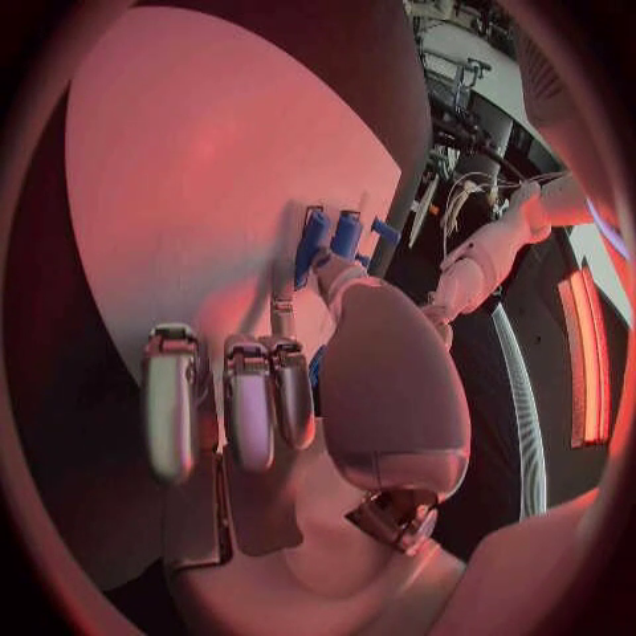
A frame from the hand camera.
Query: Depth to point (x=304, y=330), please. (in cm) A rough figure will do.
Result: 23 cm
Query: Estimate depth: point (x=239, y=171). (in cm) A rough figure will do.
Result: 7 cm
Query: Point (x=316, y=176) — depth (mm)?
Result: 116 mm
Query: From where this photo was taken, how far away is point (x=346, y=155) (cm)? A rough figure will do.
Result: 13 cm
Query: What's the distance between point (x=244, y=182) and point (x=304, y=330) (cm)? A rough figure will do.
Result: 17 cm
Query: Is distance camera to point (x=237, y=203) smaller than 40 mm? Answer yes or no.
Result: no
